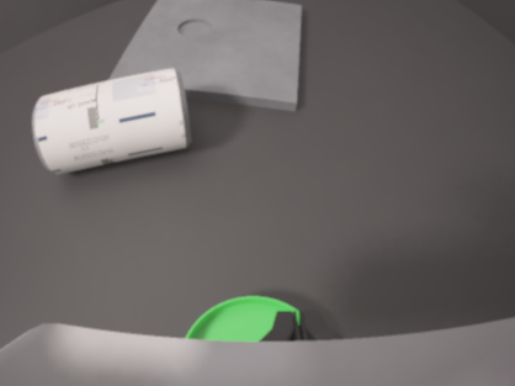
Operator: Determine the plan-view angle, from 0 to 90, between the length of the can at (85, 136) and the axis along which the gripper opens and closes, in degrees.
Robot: 17°.
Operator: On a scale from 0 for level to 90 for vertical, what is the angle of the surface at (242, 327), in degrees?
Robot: 0°.
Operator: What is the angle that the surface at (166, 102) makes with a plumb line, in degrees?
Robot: 55°.
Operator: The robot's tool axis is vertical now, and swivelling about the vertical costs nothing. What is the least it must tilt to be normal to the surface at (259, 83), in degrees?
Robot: 0°.
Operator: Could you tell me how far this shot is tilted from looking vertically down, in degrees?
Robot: 31°.
